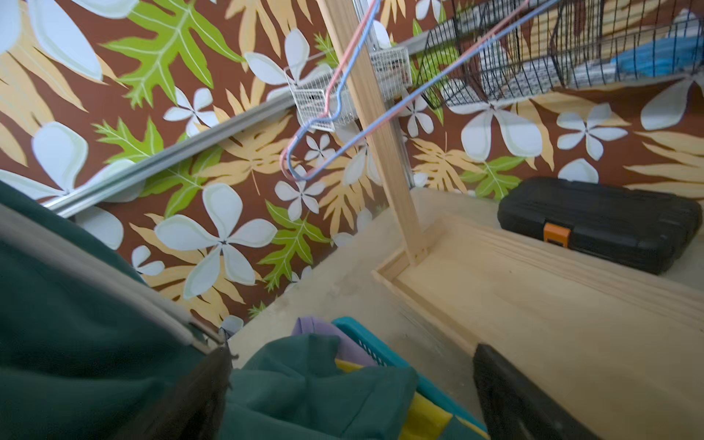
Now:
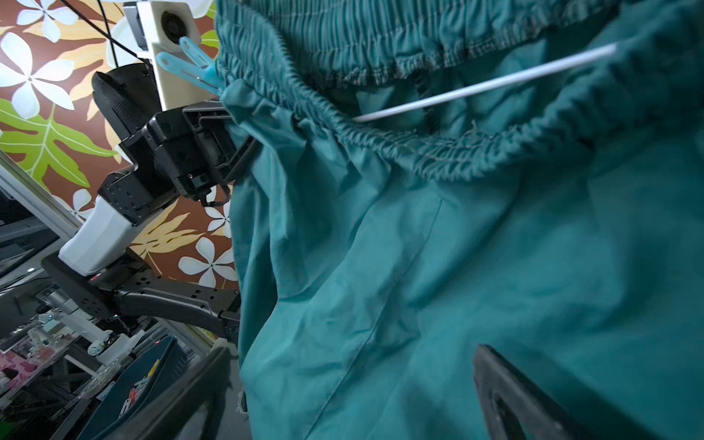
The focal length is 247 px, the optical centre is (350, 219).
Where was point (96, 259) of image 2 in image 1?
out of view
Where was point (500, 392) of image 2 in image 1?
on the gripper
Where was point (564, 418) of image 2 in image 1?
on the gripper
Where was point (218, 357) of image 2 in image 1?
on the gripper
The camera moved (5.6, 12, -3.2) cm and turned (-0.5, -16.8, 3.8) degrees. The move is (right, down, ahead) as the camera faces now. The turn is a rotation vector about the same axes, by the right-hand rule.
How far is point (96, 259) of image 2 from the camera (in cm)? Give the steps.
Match in image 1: out of view, so can't triangulate
Estimated depth ≈ 38.3 cm
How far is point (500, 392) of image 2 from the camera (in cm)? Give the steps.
Match in image 1: it moves with the camera, so can't triangulate
Estimated depth ≈ 7.9 cm
